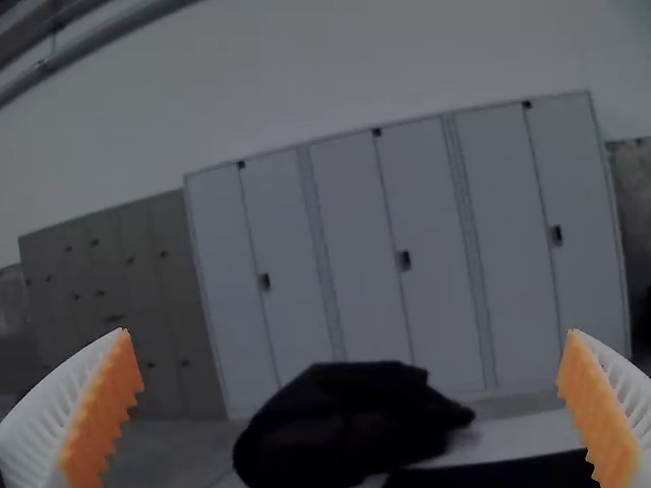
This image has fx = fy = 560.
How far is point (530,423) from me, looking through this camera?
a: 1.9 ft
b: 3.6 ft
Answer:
b: 3.6 ft
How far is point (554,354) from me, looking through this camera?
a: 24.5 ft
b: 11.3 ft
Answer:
b: 11.3 ft
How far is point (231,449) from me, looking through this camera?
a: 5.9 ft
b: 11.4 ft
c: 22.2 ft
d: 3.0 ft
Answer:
b: 11.4 ft
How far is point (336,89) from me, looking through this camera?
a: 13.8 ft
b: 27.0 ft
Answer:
a: 13.8 ft
